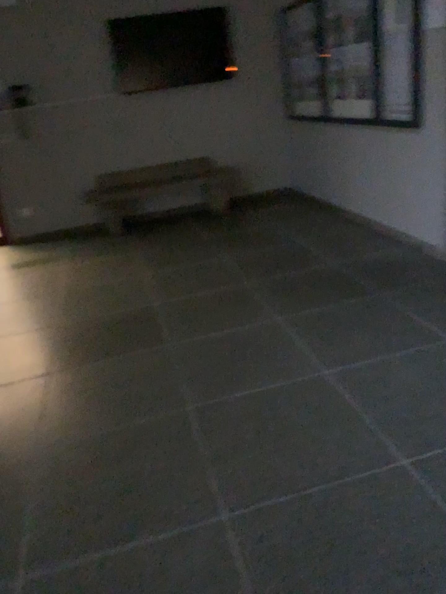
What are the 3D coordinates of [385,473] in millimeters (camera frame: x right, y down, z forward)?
(588, 658, 1791)

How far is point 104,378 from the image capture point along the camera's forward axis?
2.69 meters

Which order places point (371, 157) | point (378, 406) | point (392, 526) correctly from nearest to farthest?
point (392, 526), point (378, 406), point (371, 157)

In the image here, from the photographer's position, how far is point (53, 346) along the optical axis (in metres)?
3.15

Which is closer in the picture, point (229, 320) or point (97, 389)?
point (97, 389)

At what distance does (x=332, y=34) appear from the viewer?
4.36 metres

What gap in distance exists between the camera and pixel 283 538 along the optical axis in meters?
1.60

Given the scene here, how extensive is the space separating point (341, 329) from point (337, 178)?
2.44 metres

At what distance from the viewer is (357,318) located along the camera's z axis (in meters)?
2.92

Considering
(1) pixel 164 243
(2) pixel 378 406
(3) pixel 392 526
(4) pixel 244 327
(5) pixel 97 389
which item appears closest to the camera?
(3) pixel 392 526

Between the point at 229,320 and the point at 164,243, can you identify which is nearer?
the point at 229,320

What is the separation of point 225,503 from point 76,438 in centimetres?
83

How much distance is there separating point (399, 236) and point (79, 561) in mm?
3302

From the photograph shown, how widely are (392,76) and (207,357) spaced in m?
2.50

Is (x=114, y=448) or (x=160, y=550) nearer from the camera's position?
(x=160, y=550)

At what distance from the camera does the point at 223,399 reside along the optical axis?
236cm

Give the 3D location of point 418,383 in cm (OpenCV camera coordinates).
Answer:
(89, 42, 226)

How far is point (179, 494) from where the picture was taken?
1.84 m

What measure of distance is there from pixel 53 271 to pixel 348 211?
9.29 ft

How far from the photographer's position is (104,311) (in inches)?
139

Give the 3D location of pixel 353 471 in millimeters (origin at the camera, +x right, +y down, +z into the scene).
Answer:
(480, 662, 1826)

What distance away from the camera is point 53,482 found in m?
2.00

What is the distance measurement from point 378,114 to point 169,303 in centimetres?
221
